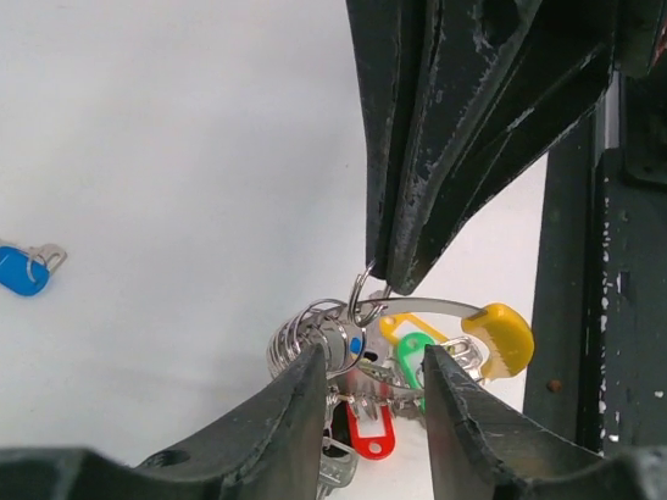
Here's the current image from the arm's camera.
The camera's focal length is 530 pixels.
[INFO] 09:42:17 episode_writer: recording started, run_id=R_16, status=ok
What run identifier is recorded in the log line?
The run identifier recorded in the log line is R_16.
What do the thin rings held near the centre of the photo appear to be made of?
Shiny, silver-coloured metal
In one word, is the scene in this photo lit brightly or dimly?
Brightly
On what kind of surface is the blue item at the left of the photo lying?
A plain, whitish flat surface
from the fingertips, is the loose blue-headed key seen at (18, 270) under 30 inches away
Yes.
